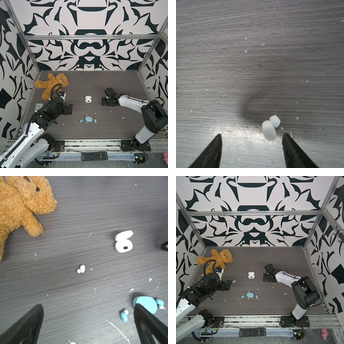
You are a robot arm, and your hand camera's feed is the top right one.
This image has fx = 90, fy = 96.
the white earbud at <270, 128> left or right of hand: right
